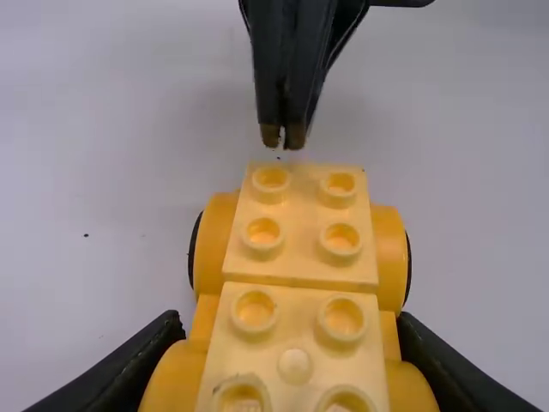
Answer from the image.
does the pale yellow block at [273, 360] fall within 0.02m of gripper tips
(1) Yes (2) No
(2)
